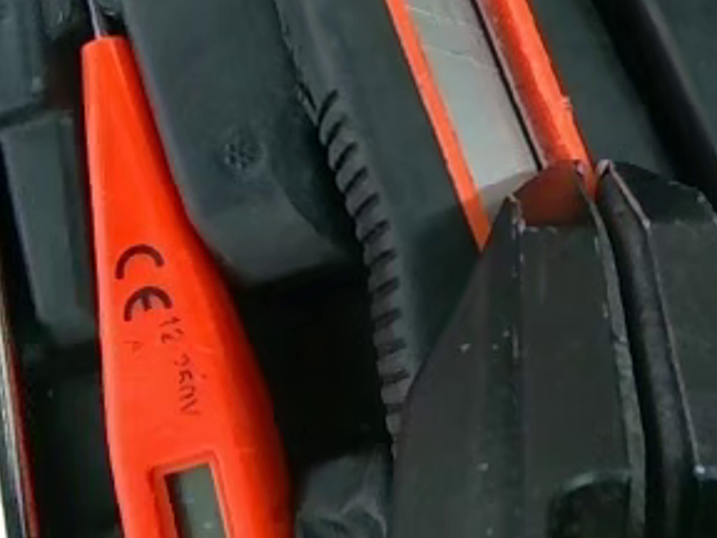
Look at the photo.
Along the viewing direction, how far away is the spot at [429, 46], in centimetres? Answer in JSON.
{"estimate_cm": 10.4}
Compute the norm of the vector from the spot at [429, 46] to the spot at [526, 397]. In centimetres, please. Answer in JSON.
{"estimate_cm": 5.1}
Going by depth from the camera, is the spot at [168, 78] the nearer one relative to the spot at [526, 397]? Answer in JSON.
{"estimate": false}
